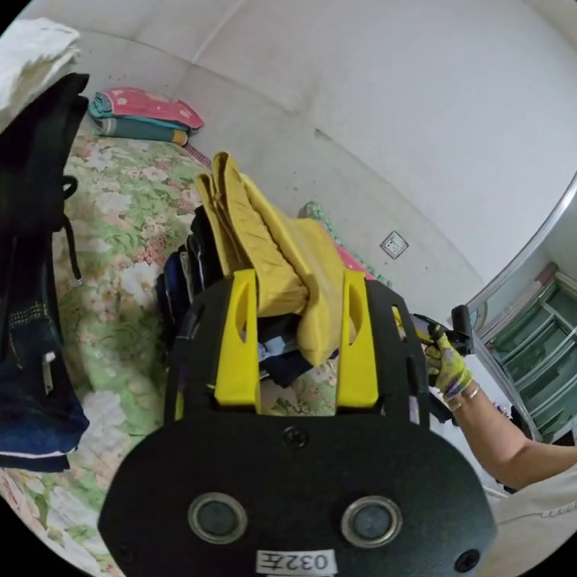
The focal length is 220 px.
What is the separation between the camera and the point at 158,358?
346 millimetres

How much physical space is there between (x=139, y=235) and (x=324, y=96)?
3.131 feet

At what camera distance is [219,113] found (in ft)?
3.165

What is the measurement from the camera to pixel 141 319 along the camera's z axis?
0.371m

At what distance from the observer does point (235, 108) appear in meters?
0.919

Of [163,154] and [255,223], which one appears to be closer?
[255,223]

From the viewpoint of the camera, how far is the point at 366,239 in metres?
0.923

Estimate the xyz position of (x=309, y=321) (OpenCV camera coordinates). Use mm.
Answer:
(19, 30, 193)

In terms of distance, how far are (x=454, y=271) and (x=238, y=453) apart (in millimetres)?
1080

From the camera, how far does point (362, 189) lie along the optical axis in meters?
0.849

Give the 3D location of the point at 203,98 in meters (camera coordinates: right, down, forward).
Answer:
(-0.562, -1.154, 0.960)

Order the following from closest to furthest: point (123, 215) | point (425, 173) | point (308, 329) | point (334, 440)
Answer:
point (334, 440) → point (308, 329) → point (123, 215) → point (425, 173)

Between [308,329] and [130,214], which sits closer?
[308,329]

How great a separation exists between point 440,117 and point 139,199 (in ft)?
3.913

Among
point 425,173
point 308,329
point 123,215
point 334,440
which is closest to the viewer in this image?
point 334,440

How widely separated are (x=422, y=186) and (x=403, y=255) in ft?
1.048

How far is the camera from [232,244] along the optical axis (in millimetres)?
194

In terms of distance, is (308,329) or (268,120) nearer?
(308,329)

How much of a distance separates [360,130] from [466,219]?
23.97 inches

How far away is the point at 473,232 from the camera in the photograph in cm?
70.0

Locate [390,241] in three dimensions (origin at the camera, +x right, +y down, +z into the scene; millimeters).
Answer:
(454, -208, 882)

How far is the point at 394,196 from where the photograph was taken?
0.802 m

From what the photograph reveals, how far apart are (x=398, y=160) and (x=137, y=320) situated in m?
1.033
